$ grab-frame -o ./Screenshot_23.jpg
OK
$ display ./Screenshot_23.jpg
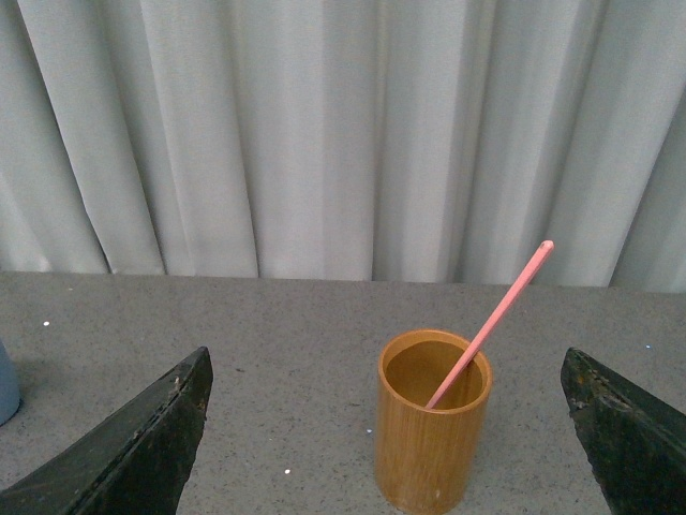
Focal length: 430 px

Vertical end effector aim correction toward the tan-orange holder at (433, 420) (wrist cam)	Down
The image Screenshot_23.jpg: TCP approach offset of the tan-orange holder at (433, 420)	11.6 cm
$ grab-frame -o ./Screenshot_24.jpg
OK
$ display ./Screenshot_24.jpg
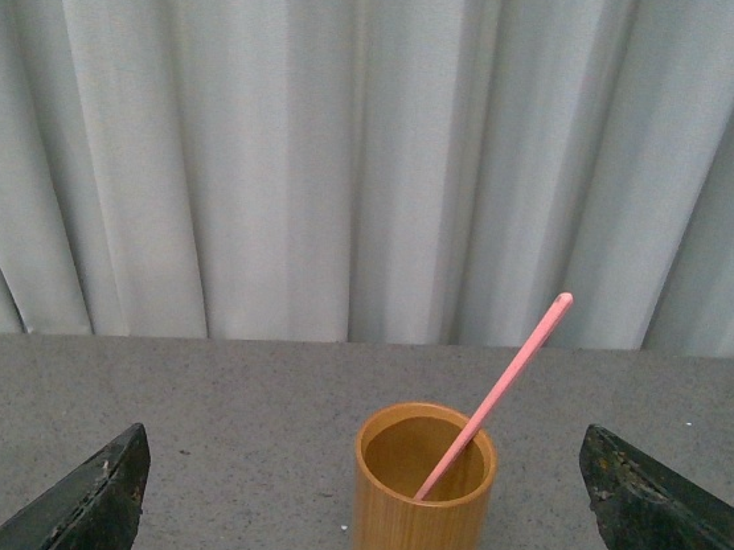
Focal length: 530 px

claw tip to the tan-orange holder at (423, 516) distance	20.6 cm
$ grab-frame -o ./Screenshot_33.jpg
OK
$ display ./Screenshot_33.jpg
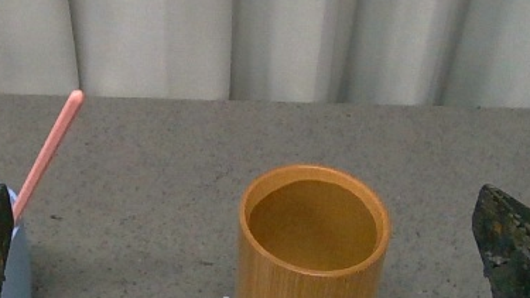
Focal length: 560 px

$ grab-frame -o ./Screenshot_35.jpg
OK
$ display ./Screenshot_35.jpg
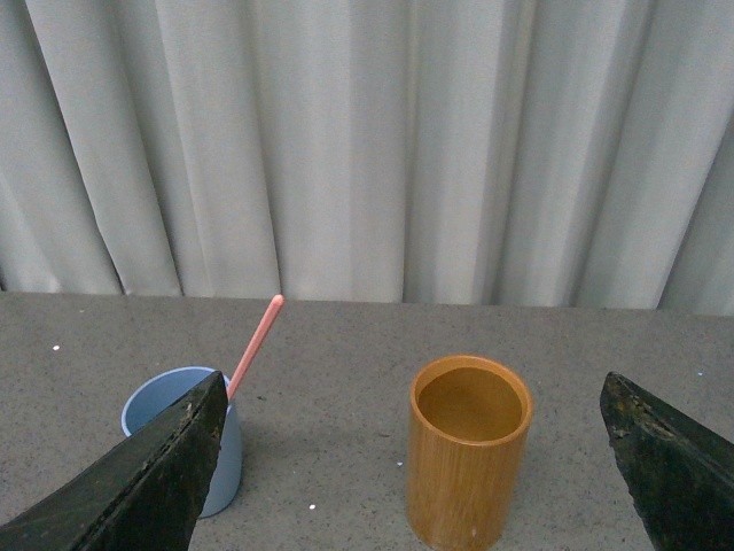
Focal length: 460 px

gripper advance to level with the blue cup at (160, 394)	19.0 cm
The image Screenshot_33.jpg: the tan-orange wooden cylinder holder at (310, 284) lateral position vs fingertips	5.4 cm to the right
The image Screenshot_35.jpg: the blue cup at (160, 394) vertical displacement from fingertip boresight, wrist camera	18.8 cm down
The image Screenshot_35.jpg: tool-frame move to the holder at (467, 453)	5.4 cm to the right, then 16.5 cm down, then 11.6 cm forward
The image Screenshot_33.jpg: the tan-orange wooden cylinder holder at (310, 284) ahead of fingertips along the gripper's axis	11.5 cm
